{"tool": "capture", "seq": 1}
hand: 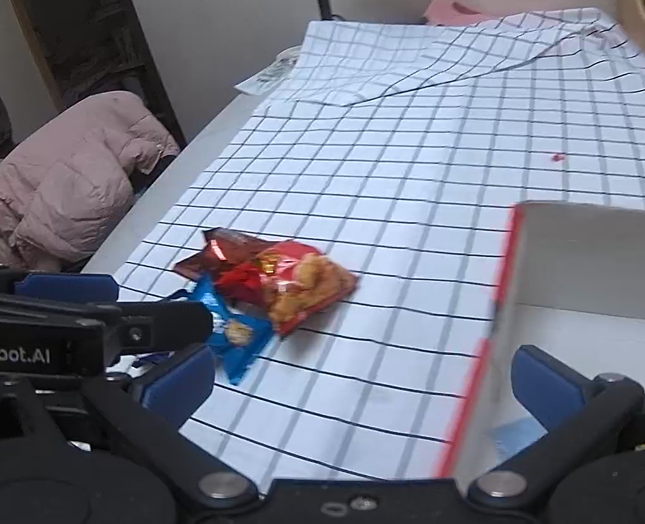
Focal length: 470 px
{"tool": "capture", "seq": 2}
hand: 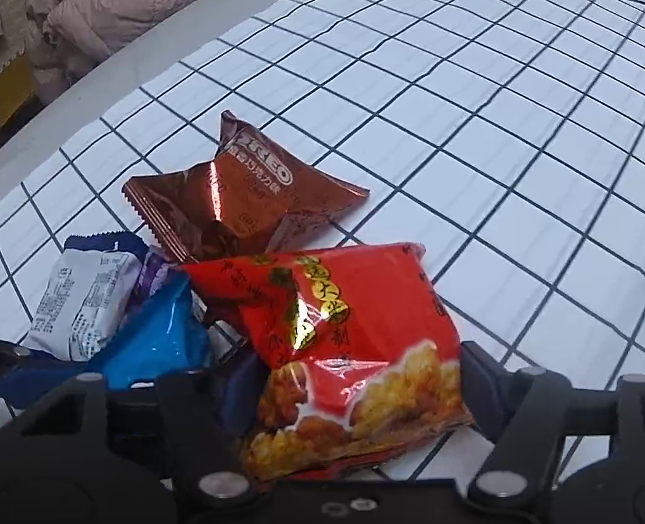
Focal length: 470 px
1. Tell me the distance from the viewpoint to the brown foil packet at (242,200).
about 19.4 cm
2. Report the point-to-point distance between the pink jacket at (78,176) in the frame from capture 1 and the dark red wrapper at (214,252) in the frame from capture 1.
about 77.1 cm
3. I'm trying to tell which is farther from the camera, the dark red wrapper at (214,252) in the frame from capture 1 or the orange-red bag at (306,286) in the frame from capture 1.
the dark red wrapper
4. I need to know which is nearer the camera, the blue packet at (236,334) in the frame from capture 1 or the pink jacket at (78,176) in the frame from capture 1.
the blue packet
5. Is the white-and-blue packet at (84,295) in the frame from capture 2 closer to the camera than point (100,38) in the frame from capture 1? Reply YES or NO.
YES
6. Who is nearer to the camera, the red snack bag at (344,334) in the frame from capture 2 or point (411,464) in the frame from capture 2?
the red snack bag at (344,334) in the frame from capture 2
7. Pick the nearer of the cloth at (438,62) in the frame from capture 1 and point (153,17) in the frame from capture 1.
the cloth at (438,62) in the frame from capture 1
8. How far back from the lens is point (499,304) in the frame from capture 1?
about 26.5 cm
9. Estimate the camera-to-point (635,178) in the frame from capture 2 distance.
about 23.2 cm
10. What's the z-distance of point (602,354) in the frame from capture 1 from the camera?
about 32.1 cm
